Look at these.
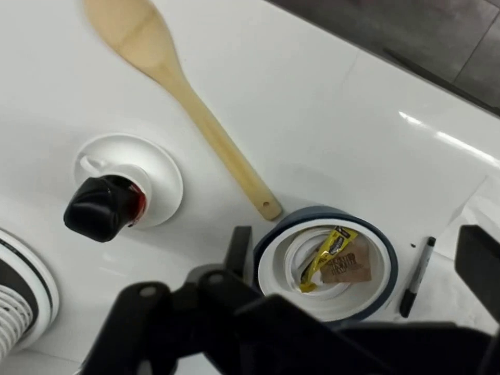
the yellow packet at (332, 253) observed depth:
461 millimetres
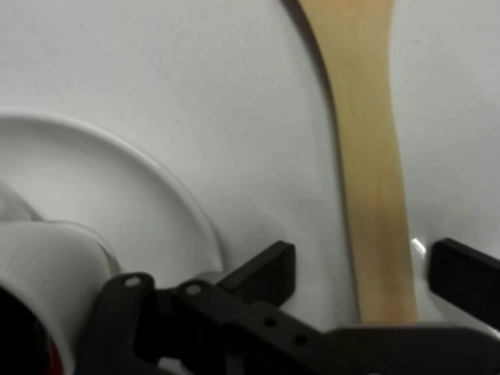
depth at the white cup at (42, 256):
108 millimetres
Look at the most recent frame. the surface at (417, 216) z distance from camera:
137 millimetres
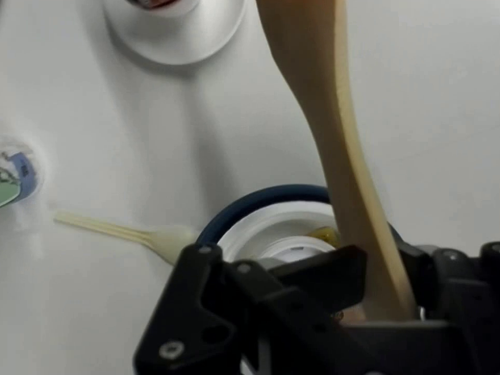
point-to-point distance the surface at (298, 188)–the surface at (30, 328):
321 millimetres
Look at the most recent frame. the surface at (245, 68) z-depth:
326 millimetres
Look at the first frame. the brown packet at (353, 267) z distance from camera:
462 millimetres
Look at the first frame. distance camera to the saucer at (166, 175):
455 millimetres
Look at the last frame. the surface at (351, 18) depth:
306 millimetres
